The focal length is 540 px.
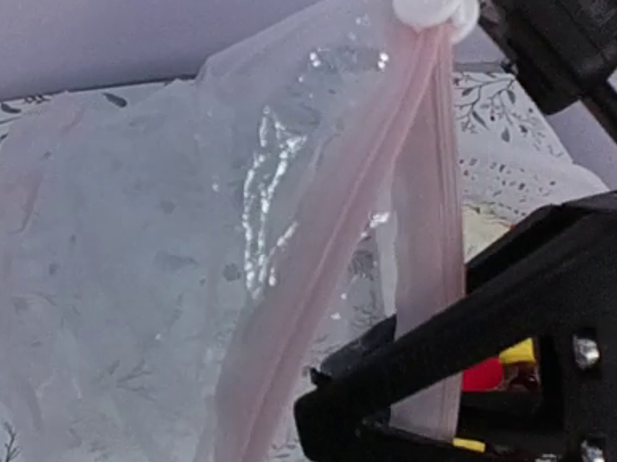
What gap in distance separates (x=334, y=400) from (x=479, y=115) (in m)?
0.612

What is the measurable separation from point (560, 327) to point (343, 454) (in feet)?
0.176

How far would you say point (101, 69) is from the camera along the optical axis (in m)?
0.512

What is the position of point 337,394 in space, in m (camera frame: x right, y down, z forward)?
(0.007, 0.034, 0.111)

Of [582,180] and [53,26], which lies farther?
[582,180]

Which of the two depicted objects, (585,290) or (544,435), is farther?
(544,435)

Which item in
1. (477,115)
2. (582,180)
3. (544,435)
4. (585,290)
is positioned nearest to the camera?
(585,290)

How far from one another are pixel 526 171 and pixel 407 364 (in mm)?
427

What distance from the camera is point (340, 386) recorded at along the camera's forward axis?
0.111 meters

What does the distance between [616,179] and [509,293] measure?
686 millimetres

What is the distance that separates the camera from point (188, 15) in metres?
0.504

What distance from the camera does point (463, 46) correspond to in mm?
717

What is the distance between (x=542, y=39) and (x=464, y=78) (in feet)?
2.087

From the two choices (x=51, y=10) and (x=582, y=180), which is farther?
(x=582, y=180)

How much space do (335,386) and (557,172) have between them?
0.444 m

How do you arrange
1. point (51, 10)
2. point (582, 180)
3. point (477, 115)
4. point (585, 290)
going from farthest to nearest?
point (477, 115), point (582, 180), point (51, 10), point (585, 290)

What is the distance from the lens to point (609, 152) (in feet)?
2.179

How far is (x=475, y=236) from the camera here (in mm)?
458

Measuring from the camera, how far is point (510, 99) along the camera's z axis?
70.4 cm

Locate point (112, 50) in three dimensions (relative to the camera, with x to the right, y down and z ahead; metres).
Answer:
(-0.191, -0.184, 0.499)

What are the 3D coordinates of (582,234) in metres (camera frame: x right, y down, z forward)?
(0.050, 0.000, 0.090)

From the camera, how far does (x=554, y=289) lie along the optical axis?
0.089 meters

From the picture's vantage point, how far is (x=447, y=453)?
0.105 metres
